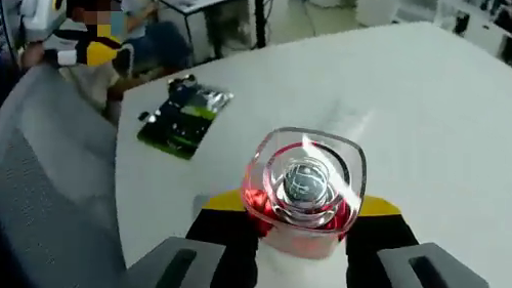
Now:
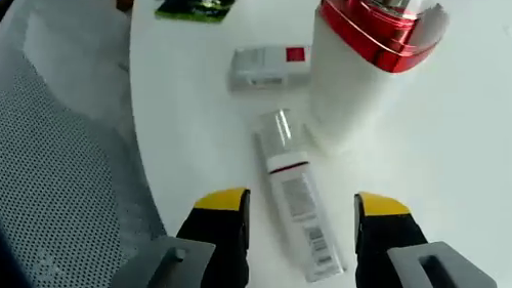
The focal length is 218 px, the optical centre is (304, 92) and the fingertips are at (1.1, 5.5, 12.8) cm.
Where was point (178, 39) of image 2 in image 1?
[155, 168]
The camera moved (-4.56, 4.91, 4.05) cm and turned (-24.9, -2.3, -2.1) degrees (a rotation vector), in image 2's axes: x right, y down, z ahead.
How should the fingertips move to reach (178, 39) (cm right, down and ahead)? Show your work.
Match in image 1: (155, 168)
Lens distortion: too large to triangulate
Estimated depth ~ 21.7 cm
Right of the camera ~ -14.7 cm
Down from the camera ~ -6.2 cm
Offset = (right, down, depth) - fingertips = (-14.7, -6.2, 21.7) - (1.1, 5.5, 12.8) = (-15.8, -11.7, 8.9) cm
Would the fingertips close on that exact spot? no
